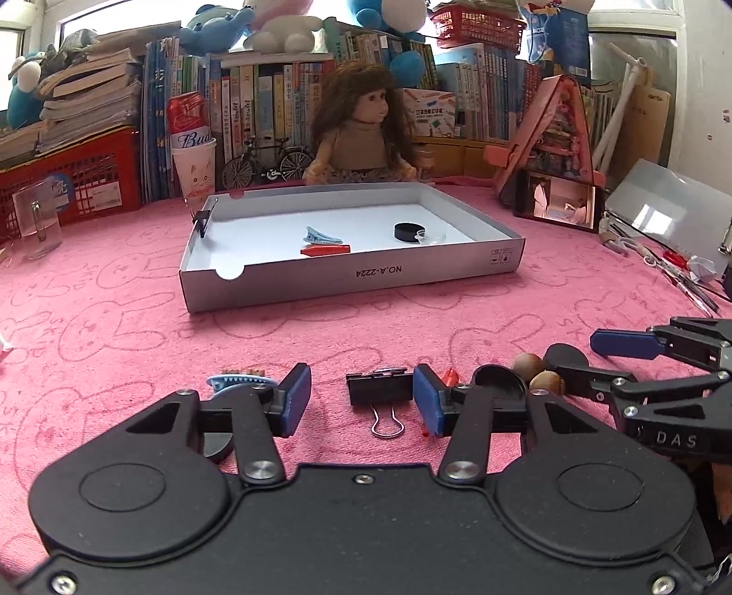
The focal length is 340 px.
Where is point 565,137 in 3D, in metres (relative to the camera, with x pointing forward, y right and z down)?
(0.463, 0.340, -0.256)

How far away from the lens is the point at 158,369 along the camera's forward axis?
0.18 meters

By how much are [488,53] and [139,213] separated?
77.4cm

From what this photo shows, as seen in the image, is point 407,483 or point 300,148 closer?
point 407,483

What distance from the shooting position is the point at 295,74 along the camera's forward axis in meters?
0.53

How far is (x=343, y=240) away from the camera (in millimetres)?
362

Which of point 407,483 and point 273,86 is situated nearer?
point 407,483

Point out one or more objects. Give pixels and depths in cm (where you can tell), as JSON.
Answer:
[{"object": "clipboard", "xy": [668, 215]}, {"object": "clear cup", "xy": [37, 220]}, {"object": "black binder clip", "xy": [379, 392], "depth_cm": 16.7}, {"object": "grey cardboard tray", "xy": [357, 275], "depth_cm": 26.0}, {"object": "doll", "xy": [362, 133], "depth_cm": 51.4}, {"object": "black cap", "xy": [408, 231], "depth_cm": 36.6}]

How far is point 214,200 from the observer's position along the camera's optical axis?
402mm

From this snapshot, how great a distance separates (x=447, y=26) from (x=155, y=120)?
0.64 metres

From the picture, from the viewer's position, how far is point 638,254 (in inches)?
16.06

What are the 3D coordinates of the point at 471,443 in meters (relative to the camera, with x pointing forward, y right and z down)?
(0.069, 0.024, 0.035)

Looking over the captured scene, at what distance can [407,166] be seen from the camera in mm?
531

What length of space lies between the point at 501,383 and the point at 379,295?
0.12m

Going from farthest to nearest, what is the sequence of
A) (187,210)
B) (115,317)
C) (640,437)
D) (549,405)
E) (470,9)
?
(470,9) → (187,210) → (115,317) → (640,437) → (549,405)

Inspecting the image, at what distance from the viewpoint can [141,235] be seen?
14.89 inches

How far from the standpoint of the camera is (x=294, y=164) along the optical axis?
0.59m

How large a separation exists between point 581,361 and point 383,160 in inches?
17.77
